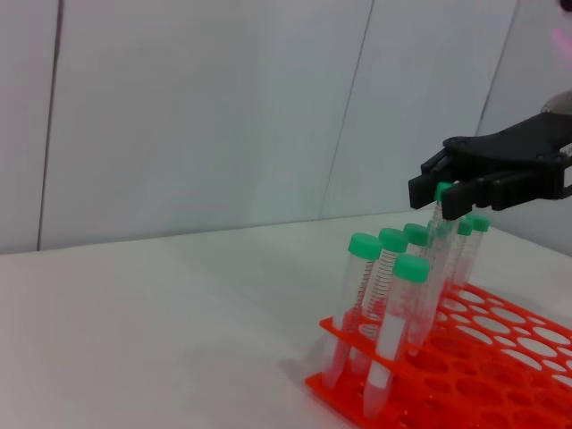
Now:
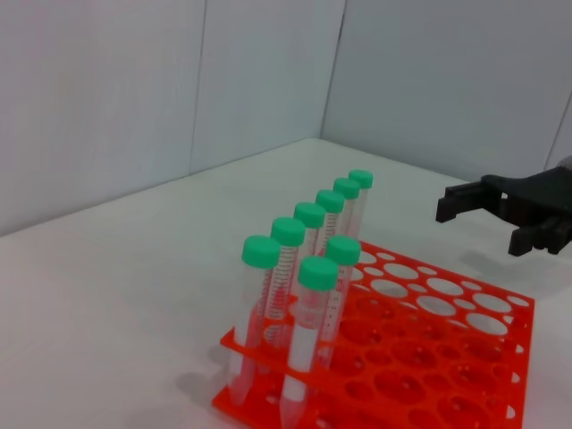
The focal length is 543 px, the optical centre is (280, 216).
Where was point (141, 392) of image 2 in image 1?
[248, 363]
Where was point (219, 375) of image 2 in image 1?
[316, 367]
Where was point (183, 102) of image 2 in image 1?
[325, 152]
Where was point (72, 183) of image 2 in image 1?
[222, 204]
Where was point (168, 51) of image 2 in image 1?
[318, 106]
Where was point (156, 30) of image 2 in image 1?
[311, 87]
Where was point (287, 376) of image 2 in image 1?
[373, 362]
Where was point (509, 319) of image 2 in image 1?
out of view
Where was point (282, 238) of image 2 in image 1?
[386, 243]
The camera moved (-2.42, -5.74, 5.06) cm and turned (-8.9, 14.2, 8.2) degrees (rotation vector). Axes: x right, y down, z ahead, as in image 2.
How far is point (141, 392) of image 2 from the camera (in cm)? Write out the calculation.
Match in image 1: (248, 363)
Lens distortion: small
Corrected for the turn = (248, 363) rotated by (8.9, -14.2, -8.2) degrees = (127, 292)
Disparity in y = 292 - 392 = -100 px
Pixels from centre = 292 - 216 = 76 px
Depth = (focal length * move down - pixels from centre * move ahead) / disparity = (543 * (-5.74) - 76 * 5.06) / (-100) = (-3116.82 - 384.56) / (-100) = -3501.38 / (-100) = 35.0 cm
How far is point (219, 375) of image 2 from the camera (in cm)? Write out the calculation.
Match in image 1: (316, 367)
Lens distortion: small
Corrected for the turn = (316, 367) rotated by (8.9, -14.2, -8.2) degrees = (196, 283)
Disparity in y = 283 - 375 = -92 px
Pixels from centre = 283 - 216 = 67 px
Depth = (focal length * move down - pixels from centre * move ahead) / disparity = (543 * (-5.74) - 67 * 5.06) / (-92) = (-3116.82 - 339.02) / (-92) = -3455.84 / (-92) = 37.6 cm
